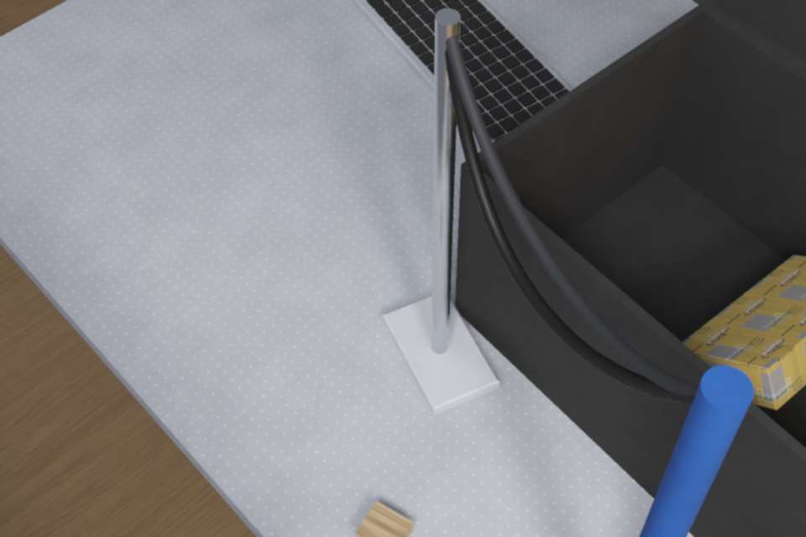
the spot at pixel 651,236 range from camera ... 46.5 inches
distance from camera to the box at 762,335 ... 37.5 inches
the spot at pixel 668,433 distance from lens ... 36.6 inches
